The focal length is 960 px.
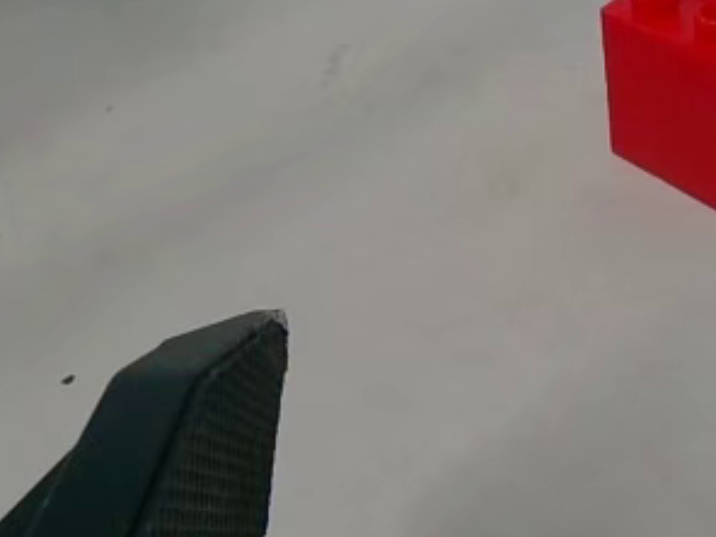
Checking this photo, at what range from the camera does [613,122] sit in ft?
0.626

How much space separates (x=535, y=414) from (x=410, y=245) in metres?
0.052

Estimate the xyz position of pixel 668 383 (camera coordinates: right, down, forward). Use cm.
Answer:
(5.2, 1.9, 15.5)

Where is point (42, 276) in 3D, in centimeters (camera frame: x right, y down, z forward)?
(-6.8, 0.2, 21.8)

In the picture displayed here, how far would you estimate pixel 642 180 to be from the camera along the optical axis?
0.630ft

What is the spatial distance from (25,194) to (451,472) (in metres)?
0.138

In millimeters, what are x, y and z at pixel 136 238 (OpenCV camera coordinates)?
(-48, -7, 218)

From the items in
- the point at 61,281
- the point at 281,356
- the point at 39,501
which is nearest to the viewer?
the point at 39,501

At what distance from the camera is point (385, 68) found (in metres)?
0.240

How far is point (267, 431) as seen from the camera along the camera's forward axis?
97 millimetres

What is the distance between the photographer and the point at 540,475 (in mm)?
149

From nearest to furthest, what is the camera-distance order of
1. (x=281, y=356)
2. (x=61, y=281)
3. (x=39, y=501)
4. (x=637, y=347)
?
(x=39, y=501), (x=281, y=356), (x=637, y=347), (x=61, y=281)

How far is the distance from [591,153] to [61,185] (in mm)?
127

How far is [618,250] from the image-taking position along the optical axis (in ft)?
0.593

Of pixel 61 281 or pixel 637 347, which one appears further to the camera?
pixel 61 281

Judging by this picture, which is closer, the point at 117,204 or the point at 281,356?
the point at 281,356

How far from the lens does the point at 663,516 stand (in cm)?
13.8

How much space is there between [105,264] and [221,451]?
0.142 metres

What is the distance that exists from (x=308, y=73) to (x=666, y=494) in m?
0.148

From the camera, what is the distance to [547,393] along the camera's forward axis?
161 millimetres

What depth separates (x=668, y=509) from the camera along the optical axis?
5.47 inches

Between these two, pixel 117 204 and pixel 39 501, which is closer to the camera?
pixel 39 501
